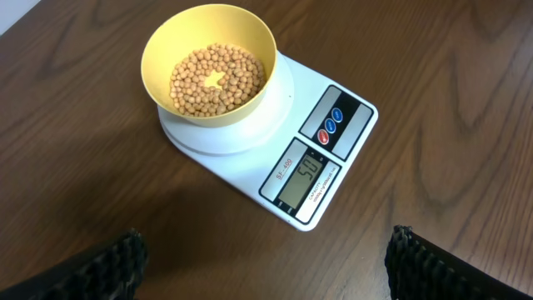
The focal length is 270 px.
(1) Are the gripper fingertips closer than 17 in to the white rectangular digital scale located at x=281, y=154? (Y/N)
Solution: Y
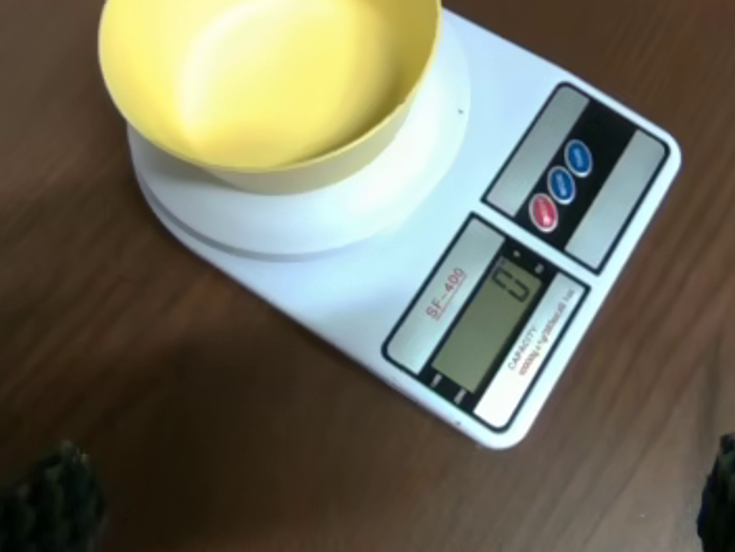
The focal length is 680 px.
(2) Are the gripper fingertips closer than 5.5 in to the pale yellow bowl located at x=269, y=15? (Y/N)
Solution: N
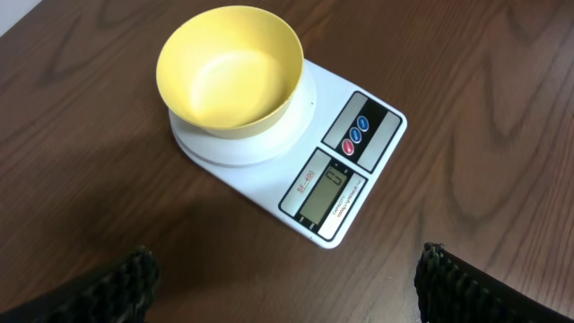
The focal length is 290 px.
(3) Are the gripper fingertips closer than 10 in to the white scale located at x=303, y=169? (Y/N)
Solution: Y
